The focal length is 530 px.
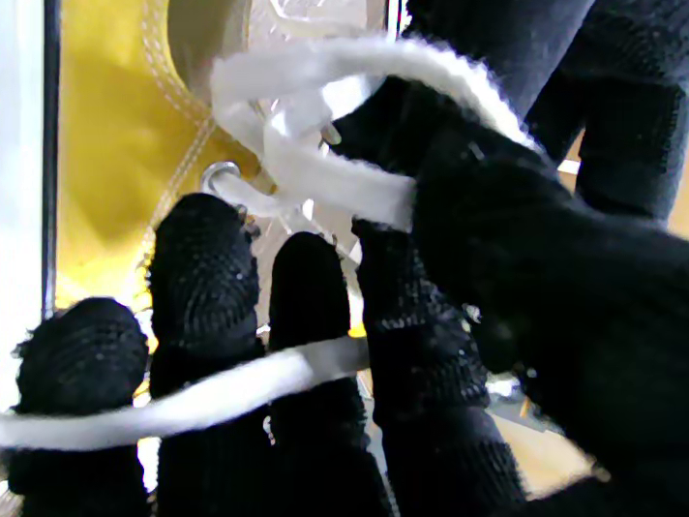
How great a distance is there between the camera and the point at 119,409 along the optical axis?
92mm

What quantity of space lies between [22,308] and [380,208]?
0.376 feet

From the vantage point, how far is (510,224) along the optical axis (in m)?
0.074

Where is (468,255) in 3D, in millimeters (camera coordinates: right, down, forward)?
(17, -1, 77)

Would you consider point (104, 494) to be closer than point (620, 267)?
No

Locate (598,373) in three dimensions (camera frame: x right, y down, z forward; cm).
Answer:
(2.8, 1.2, 6.2)

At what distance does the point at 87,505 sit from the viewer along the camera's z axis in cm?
8.5

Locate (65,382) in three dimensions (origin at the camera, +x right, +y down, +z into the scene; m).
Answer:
(-0.049, 0.022, 0.088)

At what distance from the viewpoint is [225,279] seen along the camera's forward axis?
10.6cm

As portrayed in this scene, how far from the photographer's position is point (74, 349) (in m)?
0.090

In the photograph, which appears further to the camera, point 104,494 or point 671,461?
point 104,494

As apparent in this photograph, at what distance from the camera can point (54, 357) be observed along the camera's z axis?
0.089 metres

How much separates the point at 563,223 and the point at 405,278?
0.188ft

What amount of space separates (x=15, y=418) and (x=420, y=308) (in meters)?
0.086

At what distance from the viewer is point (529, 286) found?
0.069 metres

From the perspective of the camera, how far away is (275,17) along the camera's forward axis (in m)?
0.286

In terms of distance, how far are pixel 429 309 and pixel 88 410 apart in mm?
75

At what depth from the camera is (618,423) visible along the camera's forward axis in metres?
0.060

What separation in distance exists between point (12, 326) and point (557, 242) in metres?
0.153
